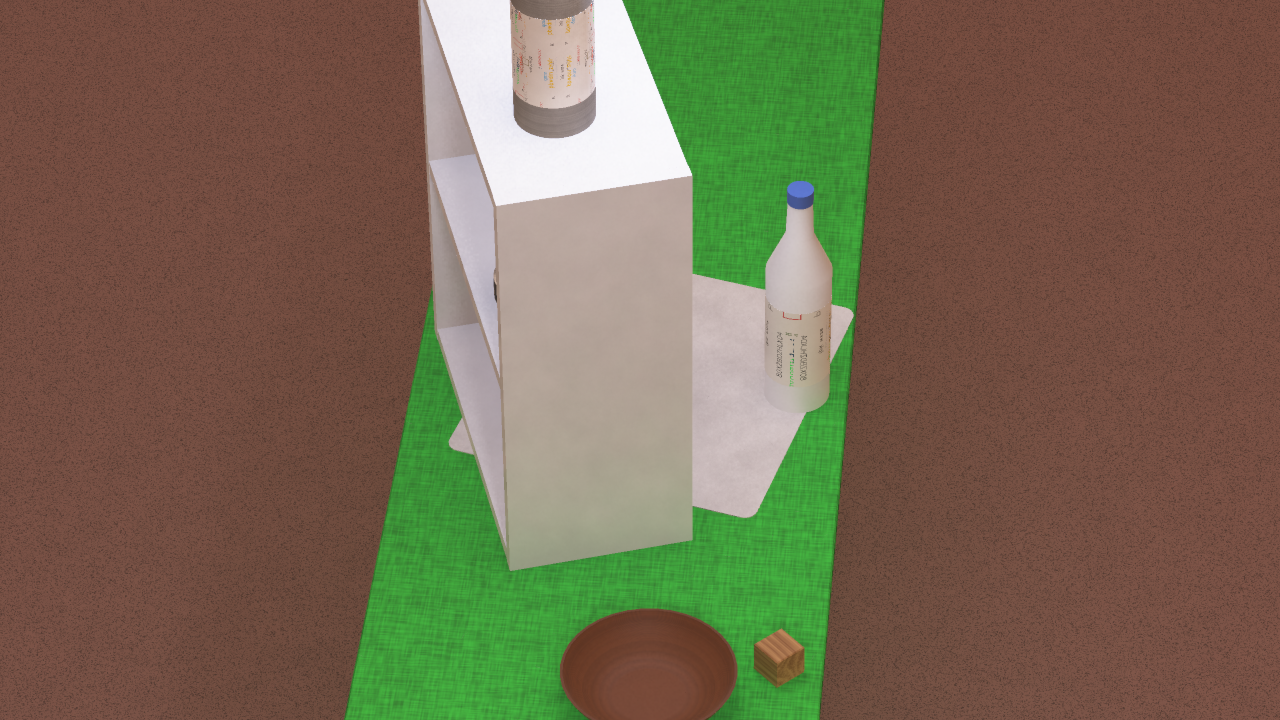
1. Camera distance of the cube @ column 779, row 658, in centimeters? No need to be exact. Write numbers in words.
four hundred seventy-nine centimetres
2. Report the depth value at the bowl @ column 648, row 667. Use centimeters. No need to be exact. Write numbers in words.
four hundred eighty-three centimetres
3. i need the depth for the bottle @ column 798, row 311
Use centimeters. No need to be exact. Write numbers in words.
five hundred four centimetres
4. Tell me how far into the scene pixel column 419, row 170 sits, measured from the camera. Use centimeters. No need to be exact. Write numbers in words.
six hundred sixty centimetres
